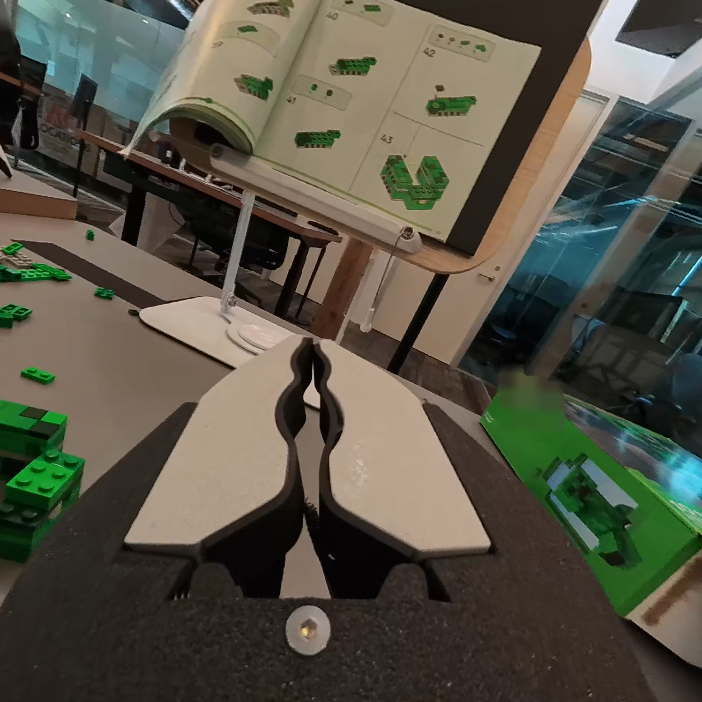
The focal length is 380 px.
what depth is point column 332, row 470 at
Tell me briefly. Answer: 8 cm or so.
Is point column 622, row 58 less than 200 cm from the camera? (Y/N) Answer: N
Measured from the camera, is point column 270, row 319 farther than point column 96, row 170? (Y/N) Answer: N
How much distance separates the camera from point column 492, row 298? Answer in a sentence. Answer: It's 361 cm away.
How far into the scene is point column 594, row 334, counting from the camera? Tell me briefly. Answer: Depth: 366 cm.
does the camera sit more than 10 cm from point column 369, row 571
(Y/N) Answer: N
